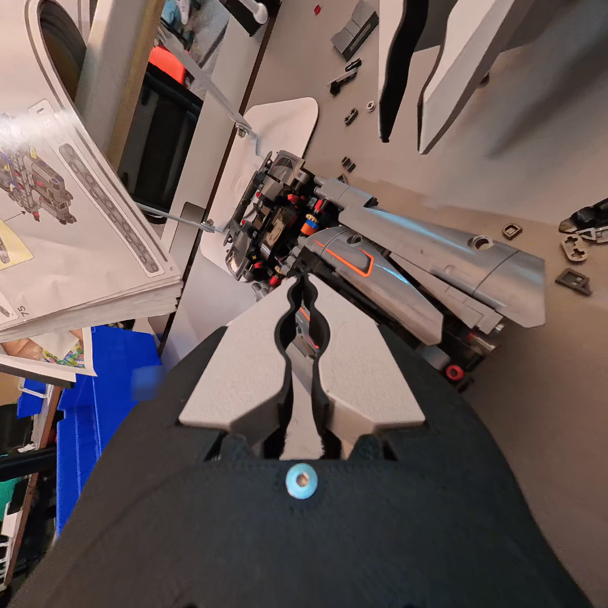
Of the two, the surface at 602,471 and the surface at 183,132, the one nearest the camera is the surface at 602,471.
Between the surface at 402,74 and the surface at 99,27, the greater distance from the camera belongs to the surface at 99,27.
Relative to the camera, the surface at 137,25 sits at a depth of 18.8cm.
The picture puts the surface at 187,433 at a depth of 6.1cm.
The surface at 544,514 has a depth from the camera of 13.1cm.
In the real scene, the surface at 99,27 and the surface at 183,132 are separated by 115.4cm, point to point.
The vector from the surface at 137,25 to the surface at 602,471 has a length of 39.3cm.
